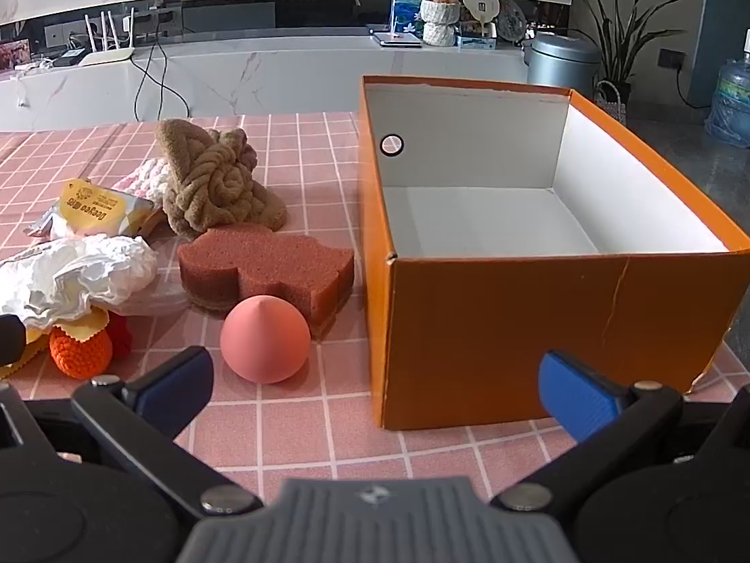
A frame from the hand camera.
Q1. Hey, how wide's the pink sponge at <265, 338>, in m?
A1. 0.051 m.

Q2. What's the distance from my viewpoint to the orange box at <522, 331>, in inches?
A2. 8.8 in.

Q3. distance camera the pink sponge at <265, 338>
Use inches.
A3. 10.1 in.

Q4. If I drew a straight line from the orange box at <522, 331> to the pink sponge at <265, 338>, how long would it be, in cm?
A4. 13.0 cm.

